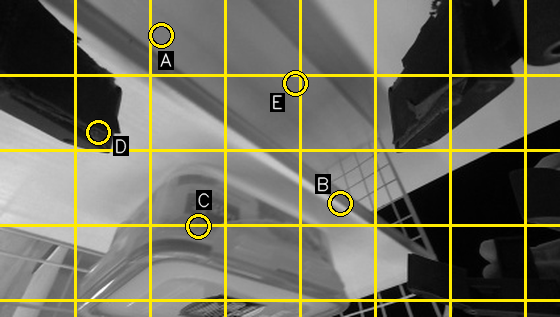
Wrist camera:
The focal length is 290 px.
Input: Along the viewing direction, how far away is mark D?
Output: Approx. 3.2 inches
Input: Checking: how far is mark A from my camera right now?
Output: Approx. 10.9 inches
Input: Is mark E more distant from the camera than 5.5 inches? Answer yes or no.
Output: Yes
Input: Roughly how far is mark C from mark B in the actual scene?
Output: Approx. 3.4 inches
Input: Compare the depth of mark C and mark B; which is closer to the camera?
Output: Mark C
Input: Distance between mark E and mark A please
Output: Approx. 5.7 inches
